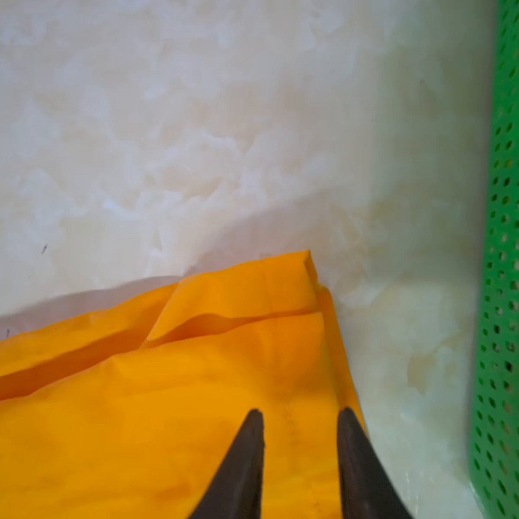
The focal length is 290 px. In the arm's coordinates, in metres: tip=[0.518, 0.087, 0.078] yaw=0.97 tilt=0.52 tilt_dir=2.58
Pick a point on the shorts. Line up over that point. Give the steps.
Shorts: at (111, 427)
Where the gripper would land: (297, 366)
Gap right in the picture ≈ -0.094 m
Gap up in the picture ≈ -0.026 m
Picture right, in the arm's axes = (cos(yaw), sin(yaw)) = (cos(0.97), sin(0.97)) = (0.565, 0.825)
Picture up, in the arm's axes = (-sin(yaw), cos(yaw)) = (-0.825, 0.565)
Move = gap right · picture right + gap up · picture up = -0.094 · (0.565, 0.825) + (-0.026) · (-0.825, 0.565) = (-0.032, -0.092) m
Target = tip + move = (0.518, 0.087) + (-0.032, -0.092) = (0.486, -0.005) m
Distance to move = √((-0.032)² + (-0.092)²) = 0.097 m
Already lined up (within 0.02 m)? 0.097 ≥ 0.02, so no
